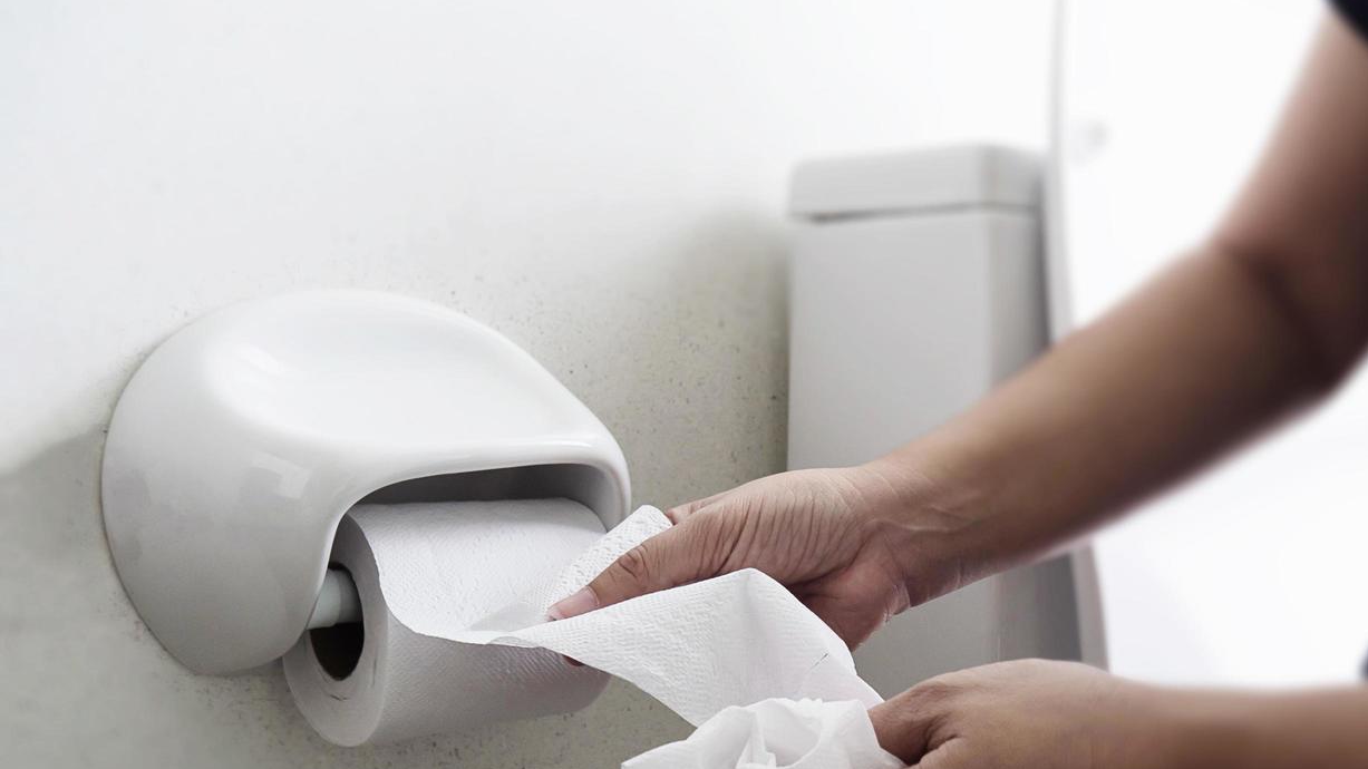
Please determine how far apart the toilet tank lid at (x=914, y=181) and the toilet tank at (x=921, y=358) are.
110 mm

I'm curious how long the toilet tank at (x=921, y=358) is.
325 mm

